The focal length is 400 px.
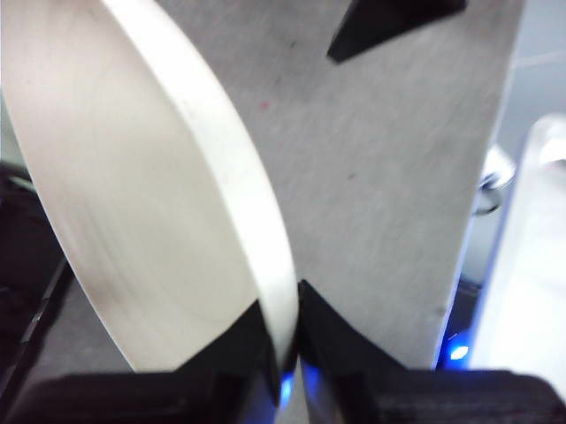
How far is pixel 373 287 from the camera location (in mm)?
398

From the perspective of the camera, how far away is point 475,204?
416 millimetres

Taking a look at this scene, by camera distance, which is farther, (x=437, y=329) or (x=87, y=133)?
(x=437, y=329)

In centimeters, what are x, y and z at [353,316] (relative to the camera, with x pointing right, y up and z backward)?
(6.2, -10.2, -39.2)

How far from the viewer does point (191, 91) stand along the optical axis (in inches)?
3.28

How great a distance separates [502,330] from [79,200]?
369 mm

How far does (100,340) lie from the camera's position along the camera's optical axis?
0.410 metres

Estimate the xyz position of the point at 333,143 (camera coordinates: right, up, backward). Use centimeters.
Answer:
(4.9, 7.7, -44.7)

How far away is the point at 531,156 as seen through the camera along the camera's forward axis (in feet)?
1.397

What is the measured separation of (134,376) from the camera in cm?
5.7

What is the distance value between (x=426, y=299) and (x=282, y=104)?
0.865 feet

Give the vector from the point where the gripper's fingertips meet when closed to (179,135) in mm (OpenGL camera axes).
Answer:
(-39, 56, -14)

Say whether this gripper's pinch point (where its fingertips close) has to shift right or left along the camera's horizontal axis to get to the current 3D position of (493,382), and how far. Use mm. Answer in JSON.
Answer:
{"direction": "right", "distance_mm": 27}

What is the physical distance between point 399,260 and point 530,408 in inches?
14.26

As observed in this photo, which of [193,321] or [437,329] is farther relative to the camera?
[437,329]

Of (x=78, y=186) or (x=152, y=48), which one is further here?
(x=78, y=186)

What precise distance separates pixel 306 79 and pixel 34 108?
329mm

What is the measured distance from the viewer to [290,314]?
0.338 ft

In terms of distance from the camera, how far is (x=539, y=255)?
39.3 cm

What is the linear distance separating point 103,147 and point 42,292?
1.003 feet

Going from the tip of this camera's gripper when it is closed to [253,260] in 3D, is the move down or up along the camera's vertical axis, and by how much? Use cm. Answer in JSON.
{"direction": "up", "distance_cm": 1.9}

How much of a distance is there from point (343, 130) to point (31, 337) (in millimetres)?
386

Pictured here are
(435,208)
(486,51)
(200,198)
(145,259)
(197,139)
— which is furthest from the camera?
(486,51)

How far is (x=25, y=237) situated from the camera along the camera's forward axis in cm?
44.0

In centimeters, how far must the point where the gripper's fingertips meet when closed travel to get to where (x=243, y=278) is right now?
2.7

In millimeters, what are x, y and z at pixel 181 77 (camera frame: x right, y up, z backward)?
(-22, 28, -83)

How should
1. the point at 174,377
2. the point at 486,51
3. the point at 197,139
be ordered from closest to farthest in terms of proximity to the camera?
1. the point at 174,377
2. the point at 197,139
3. the point at 486,51
